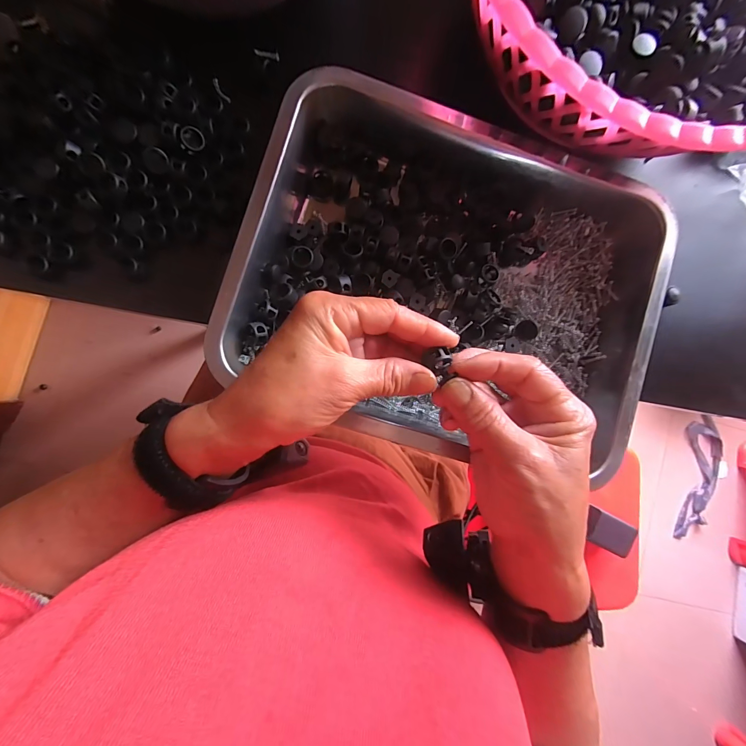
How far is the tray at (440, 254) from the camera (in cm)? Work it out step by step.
Opposite edges: (243, 215), (652, 349)
Physical span ≈ 33.5 cm
Span in the image = √((652 − 243)² + (349 − 215)²) = 430 px
Focal length ≈ 350 px
Distance = focal length × physical span / span in the image = 350 × 33.5 / 430 = 27.3 cm
